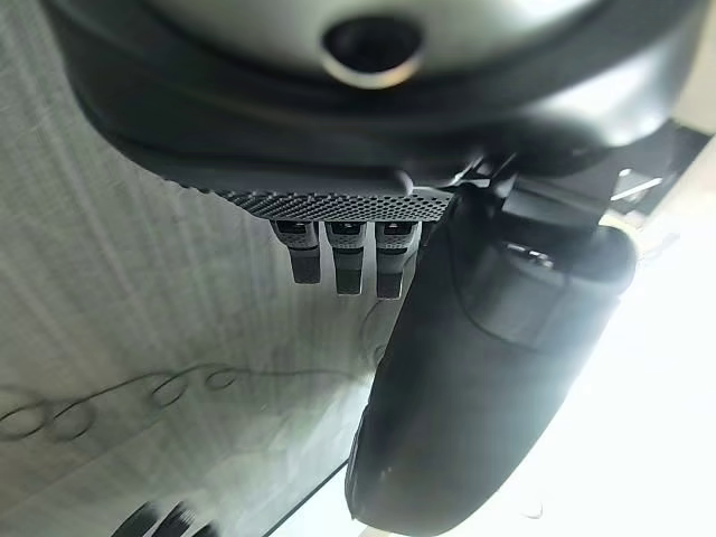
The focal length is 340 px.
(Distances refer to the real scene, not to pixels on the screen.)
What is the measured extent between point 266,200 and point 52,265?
28.47 inches

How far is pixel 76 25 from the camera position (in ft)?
0.141

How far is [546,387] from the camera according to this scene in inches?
2.56

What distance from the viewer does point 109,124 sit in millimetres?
49

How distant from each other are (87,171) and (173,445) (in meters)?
0.819

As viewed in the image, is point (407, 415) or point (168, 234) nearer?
point (407, 415)

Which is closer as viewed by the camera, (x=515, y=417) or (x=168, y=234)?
(x=515, y=417)

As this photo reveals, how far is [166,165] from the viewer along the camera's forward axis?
0.181 feet

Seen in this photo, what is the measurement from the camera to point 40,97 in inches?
18.79

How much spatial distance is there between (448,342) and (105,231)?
74.4 cm

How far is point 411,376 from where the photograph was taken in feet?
0.239

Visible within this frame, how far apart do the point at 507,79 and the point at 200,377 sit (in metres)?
1.072

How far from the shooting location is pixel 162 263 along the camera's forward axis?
70.8 cm

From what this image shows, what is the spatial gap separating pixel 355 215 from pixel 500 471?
0.244 ft

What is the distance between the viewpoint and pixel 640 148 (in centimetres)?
5.6

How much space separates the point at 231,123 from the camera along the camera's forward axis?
0.052 m

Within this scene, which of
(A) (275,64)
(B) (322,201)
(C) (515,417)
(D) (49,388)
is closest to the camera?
(A) (275,64)

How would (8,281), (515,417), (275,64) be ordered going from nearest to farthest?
(275,64)
(515,417)
(8,281)

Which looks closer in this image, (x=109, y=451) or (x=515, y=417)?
(x=515, y=417)

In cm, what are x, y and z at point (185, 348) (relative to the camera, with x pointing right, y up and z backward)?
(-48.3, -16.8, -86.4)

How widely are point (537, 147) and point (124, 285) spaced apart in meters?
0.820

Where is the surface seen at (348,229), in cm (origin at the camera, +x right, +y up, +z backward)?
(-1.2, 2.4, -15.1)

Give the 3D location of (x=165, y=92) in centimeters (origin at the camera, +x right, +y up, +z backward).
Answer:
(-2.9, 2.7, -4.7)
